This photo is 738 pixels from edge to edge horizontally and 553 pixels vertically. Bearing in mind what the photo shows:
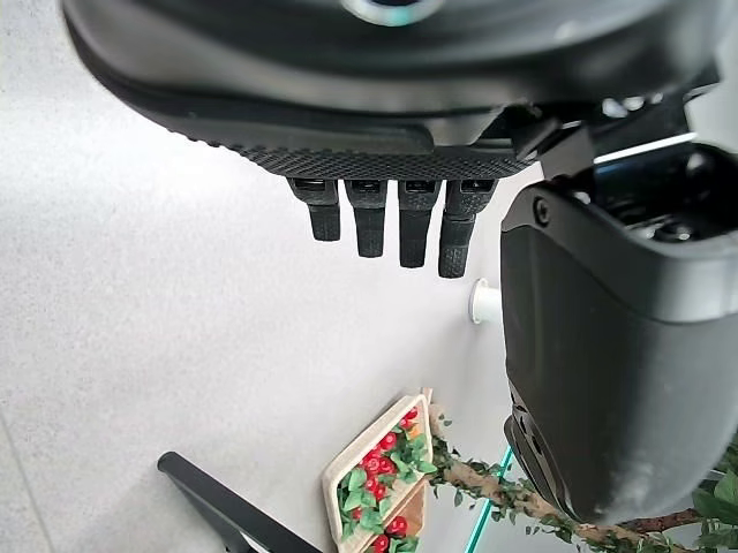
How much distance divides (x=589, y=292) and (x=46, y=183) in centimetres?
56.6

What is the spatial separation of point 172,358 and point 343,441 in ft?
1.81

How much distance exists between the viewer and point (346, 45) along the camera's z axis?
48mm

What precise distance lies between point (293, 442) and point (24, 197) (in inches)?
25.13

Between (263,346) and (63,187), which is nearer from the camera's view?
(63,187)

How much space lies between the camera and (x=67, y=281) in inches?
16.90

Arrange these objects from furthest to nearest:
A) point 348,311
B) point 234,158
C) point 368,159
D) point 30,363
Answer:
point 348,311
point 234,158
point 30,363
point 368,159

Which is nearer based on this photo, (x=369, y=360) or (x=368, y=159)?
(x=368, y=159)

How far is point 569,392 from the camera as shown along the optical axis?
0.253 ft

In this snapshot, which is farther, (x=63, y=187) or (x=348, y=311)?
(x=348, y=311)

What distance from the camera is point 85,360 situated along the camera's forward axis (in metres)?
0.45

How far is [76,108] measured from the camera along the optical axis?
0.41 m

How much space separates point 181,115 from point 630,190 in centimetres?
7.9

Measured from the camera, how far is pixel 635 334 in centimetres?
5.7

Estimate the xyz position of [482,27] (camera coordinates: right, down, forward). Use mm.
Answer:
(12, -32, 44)

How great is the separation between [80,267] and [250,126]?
527 mm

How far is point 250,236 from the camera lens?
24.69 inches

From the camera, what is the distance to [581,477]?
0.08m

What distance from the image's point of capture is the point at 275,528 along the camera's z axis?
414 mm

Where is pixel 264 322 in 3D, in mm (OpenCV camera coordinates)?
(-243, 66, 680)

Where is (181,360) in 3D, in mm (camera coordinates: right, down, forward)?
(-332, 115, 556)

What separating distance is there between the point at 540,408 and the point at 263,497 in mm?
828

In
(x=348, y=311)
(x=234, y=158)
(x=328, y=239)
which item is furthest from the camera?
(x=348, y=311)
